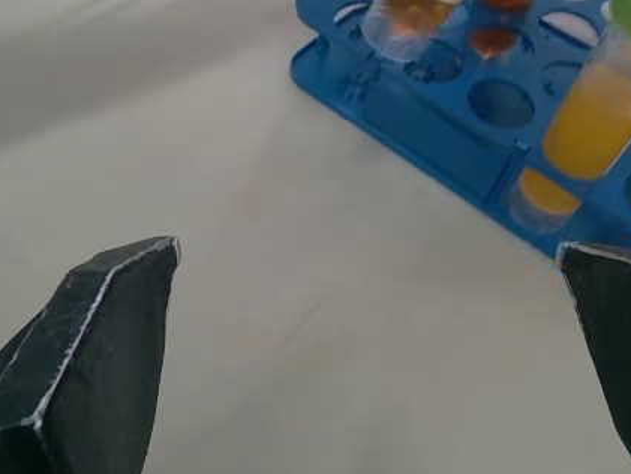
I want to know how far point (364, 20) is from the camera. A rough figure will do. Don't use digits.
Twenty-five centimetres
Point (56, 309) vs point (155, 249): is the first one nearer the camera? (Y/N)
Y
Compare the depth of point (613, 272) and point (613, 195); which is closer to the camera?
Point (613, 272)
With point (619, 89) as zero, what's the depth of point (432, 54)? A rough figure will do. Don't use digits.
Eight centimetres
Any idea how far point (613, 272) is from point (56, 309)? A rough figure will do. Don't use digits.
Eight centimetres
